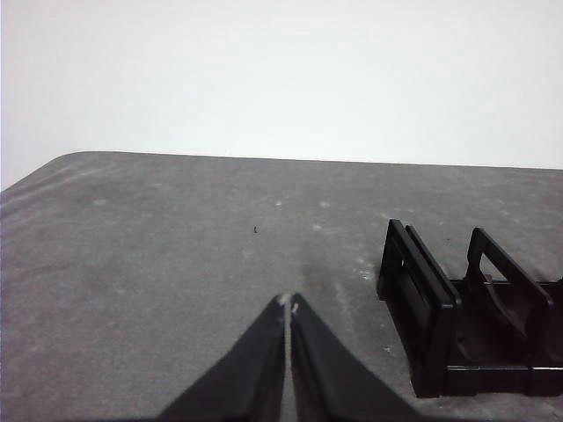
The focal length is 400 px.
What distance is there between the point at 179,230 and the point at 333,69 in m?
0.40

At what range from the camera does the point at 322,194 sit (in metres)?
0.60

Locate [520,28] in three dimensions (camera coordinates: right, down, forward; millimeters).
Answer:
(383, -302, 660)

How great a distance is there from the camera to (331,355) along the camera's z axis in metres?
0.09

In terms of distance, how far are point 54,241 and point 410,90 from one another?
1.942 feet

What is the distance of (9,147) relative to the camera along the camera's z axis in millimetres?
740

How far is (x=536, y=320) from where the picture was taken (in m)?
0.27

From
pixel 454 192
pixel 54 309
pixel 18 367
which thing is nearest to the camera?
pixel 18 367

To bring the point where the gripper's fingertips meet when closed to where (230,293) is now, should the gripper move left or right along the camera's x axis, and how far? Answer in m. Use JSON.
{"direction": "left", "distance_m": 0.055}

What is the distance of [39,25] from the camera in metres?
0.66

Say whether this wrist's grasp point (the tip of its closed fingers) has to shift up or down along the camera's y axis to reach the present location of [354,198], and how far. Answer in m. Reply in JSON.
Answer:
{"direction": "up", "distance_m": 0.049}

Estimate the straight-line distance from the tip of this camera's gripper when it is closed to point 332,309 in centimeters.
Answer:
24.2

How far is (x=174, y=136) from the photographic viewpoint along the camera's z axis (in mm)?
735

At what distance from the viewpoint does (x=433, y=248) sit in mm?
466

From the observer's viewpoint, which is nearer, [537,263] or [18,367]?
[18,367]

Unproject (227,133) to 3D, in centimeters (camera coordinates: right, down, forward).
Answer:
(-11.1, -14.4, 73.3)

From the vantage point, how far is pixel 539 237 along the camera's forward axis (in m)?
0.51

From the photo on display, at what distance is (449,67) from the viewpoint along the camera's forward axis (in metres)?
0.69

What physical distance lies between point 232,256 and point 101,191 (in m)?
0.26

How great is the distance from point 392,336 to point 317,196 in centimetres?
29.4

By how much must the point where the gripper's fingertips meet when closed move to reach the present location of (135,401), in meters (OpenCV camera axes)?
(-0.100, 0.095, 0.139)

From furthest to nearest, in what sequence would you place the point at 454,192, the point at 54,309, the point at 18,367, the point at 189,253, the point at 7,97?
the point at 7,97 > the point at 454,192 > the point at 189,253 > the point at 54,309 > the point at 18,367

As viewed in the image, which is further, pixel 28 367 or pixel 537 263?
pixel 537 263

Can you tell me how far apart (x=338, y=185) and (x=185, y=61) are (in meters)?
0.34

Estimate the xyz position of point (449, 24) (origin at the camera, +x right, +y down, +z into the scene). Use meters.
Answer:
(0.265, -0.307, 0.657)

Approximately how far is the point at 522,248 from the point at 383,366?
284 millimetres
